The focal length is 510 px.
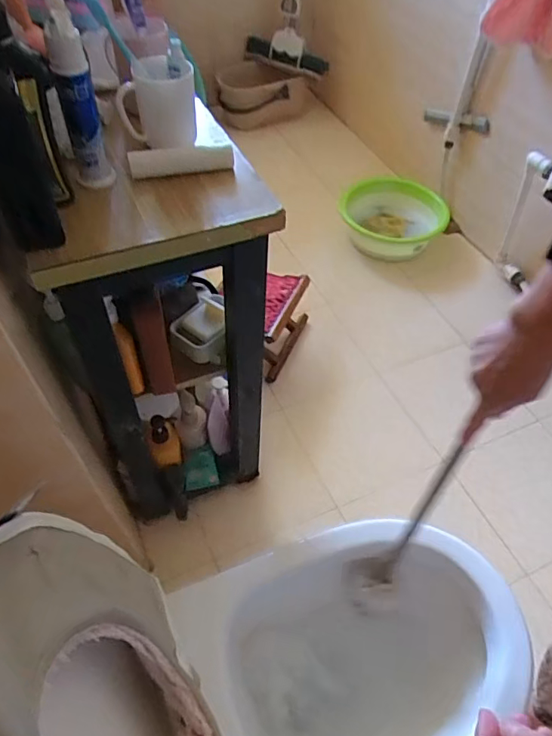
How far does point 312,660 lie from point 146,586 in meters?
0.33

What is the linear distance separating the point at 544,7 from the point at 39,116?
1.28 meters

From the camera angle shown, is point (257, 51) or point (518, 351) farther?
point (257, 51)

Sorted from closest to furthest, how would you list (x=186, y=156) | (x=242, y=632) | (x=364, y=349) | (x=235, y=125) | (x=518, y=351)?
(x=518, y=351) → (x=186, y=156) → (x=242, y=632) → (x=364, y=349) → (x=235, y=125)

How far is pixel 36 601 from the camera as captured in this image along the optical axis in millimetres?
312

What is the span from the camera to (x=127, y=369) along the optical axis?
2.634ft

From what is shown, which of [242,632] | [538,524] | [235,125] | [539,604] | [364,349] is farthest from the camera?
[235,125]

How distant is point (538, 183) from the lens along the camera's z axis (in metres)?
1.30

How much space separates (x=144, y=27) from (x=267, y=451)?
0.84 metres

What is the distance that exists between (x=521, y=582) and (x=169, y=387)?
0.81 m

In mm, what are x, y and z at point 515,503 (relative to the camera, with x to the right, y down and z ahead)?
(535, 304, 1129)

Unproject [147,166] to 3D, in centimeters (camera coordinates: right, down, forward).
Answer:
(-15.9, -24.8, 63.9)

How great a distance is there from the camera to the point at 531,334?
17.92 inches

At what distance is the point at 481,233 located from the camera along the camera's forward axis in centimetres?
170.7

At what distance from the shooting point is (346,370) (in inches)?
53.58

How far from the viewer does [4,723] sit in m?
0.21

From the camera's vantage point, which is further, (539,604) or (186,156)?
(539,604)

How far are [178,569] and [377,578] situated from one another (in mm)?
479

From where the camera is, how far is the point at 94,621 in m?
0.37

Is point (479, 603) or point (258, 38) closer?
point (479, 603)

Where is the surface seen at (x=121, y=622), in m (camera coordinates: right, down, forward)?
(-0.129, 0.212, 0.414)

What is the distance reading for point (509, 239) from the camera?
4.665 feet

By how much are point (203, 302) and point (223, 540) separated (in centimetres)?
53.4
